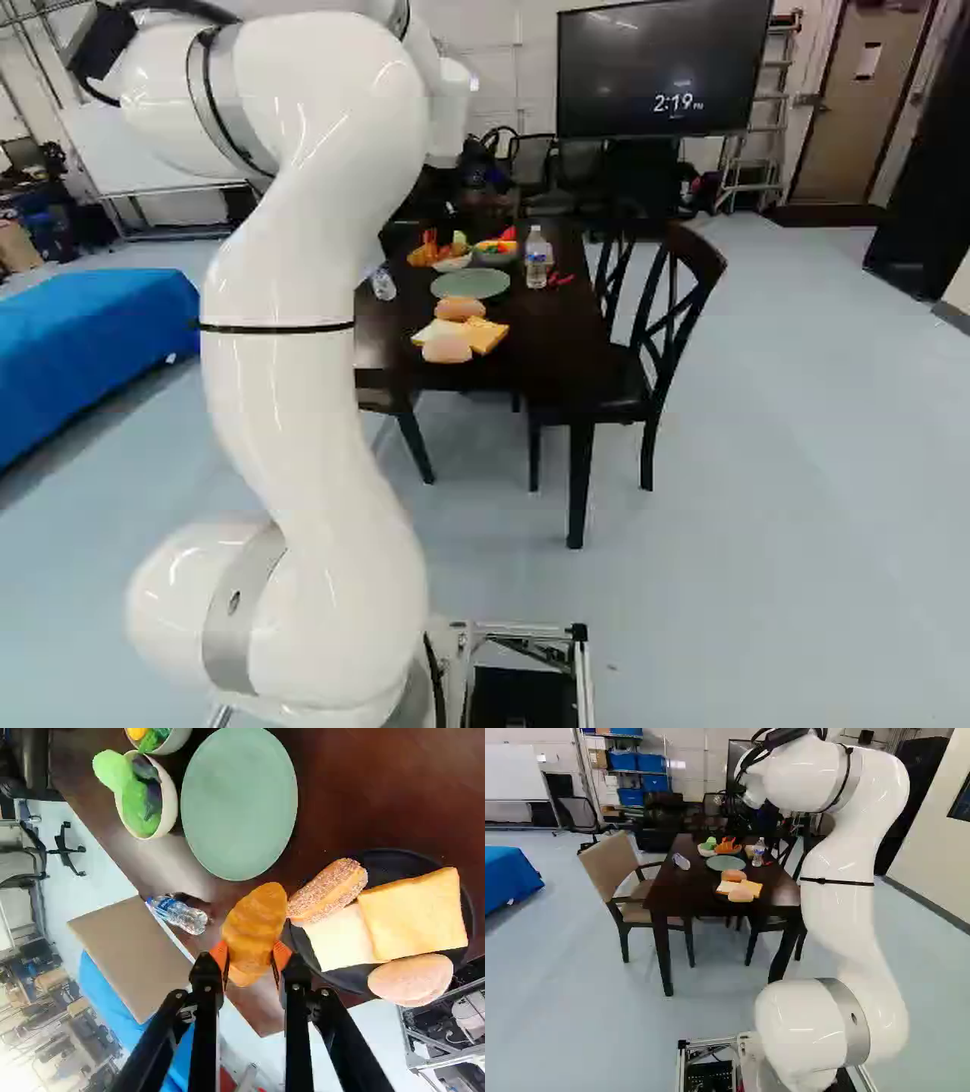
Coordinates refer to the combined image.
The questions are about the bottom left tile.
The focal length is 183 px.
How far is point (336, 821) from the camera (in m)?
0.28
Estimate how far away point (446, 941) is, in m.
0.24
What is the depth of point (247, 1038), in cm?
178.6
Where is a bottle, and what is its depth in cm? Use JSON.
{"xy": [178, 914], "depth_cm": 45.5}
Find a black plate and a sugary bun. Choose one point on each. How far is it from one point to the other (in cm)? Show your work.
Black plate: at (386, 858), depth ≈ 26.4 cm
Sugary bun: at (330, 889), depth ≈ 25.8 cm
Offset in the image plane ≈ 9.5 cm
Depth offset = 26.4 − 25.8 = 0.6 cm
Distance = √(offset in the image plane² + depth offset²) = √(9.5² + 0.6²) = 9.5 cm
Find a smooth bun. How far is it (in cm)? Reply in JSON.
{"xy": [411, 981], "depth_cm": 25.3}
